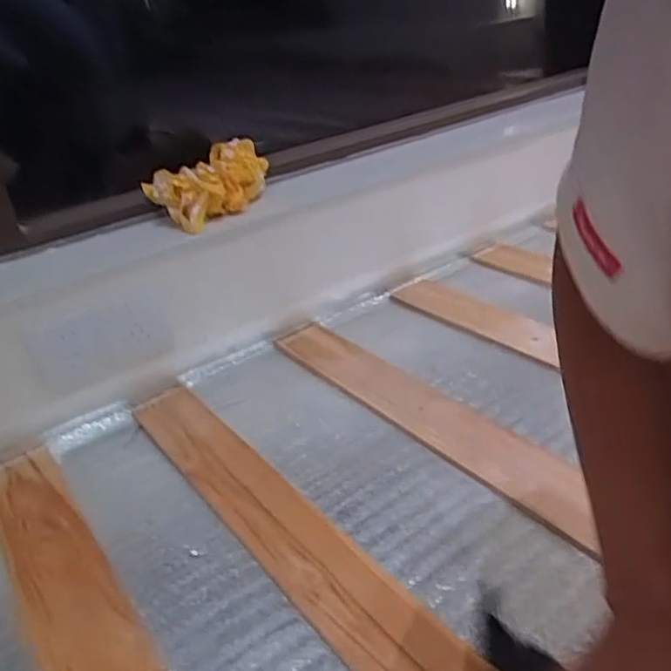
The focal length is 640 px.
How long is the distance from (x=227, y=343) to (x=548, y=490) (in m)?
0.49

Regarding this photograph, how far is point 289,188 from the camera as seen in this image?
3.268ft

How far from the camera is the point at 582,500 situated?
60.9cm

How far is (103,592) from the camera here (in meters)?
0.59

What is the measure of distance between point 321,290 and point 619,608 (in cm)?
67.9

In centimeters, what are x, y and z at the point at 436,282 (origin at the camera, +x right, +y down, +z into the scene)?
(16.7, -8.8, 106.6)

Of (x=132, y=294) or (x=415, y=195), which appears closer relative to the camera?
(x=132, y=294)

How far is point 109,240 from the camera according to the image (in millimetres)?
842

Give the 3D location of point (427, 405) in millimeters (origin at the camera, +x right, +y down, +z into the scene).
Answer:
(113, 86, 785)

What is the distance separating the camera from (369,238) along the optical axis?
1049mm

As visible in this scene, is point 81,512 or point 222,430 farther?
point 222,430

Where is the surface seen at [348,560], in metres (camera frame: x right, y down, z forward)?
(0.012, 0.209, 0.595)

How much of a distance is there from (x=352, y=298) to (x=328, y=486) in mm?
413

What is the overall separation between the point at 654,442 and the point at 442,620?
0.23 m

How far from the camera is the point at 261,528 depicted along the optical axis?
640 mm

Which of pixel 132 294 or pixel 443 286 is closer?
pixel 132 294

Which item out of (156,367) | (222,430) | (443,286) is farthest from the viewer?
(443,286)

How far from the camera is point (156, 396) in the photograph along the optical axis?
2.803 ft

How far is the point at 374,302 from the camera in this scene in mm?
1047

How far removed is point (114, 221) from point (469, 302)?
53.1 cm

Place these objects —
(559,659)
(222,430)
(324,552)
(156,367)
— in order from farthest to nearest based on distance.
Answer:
1. (156,367)
2. (222,430)
3. (324,552)
4. (559,659)

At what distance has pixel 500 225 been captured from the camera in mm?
1183

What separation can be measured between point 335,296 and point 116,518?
0.48 m
